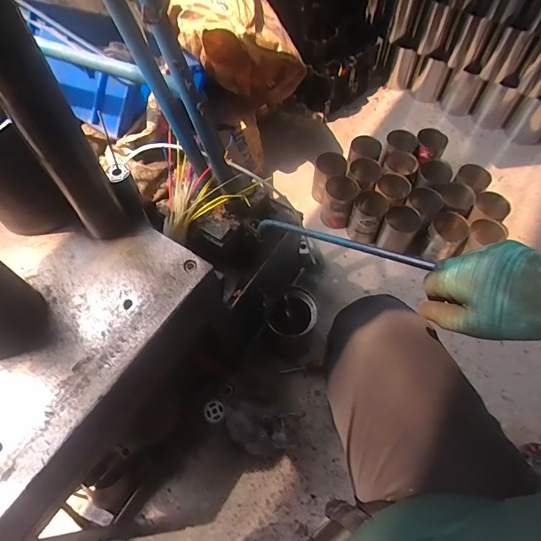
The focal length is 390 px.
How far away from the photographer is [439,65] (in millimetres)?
1387

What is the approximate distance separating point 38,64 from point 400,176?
0.916 metres

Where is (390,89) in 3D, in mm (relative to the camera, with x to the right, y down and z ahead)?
(472, -711, 1535)

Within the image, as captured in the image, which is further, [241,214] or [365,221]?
[365,221]

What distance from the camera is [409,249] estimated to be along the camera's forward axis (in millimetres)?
1071

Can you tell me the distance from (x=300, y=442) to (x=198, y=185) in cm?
59.6

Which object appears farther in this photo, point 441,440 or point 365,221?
point 365,221

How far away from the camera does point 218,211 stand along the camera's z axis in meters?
0.744

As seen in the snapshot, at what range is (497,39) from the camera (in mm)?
1293

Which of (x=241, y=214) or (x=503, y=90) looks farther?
(x=503, y=90)

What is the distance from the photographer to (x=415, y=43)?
1.395 m

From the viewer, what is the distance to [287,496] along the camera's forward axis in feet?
2.698

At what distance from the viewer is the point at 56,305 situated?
0.559 meters

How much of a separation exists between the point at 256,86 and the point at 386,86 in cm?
67.0

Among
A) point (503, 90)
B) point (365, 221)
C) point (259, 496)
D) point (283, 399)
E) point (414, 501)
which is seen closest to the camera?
point (414, 501)

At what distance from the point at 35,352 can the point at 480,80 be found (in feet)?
5.152

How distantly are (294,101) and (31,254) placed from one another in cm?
110.3

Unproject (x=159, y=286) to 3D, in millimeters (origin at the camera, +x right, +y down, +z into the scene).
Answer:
(-162, 24, 572)

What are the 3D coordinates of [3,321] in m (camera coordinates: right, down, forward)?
(-0.325, 0.063, 0.476)

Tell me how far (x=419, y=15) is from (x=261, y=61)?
2.280 feet

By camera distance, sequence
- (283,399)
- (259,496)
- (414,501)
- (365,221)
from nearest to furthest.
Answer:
(414,501), (259,496), (283,399), (365,221)

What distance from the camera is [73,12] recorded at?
876mm

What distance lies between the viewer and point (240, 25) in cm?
89.7
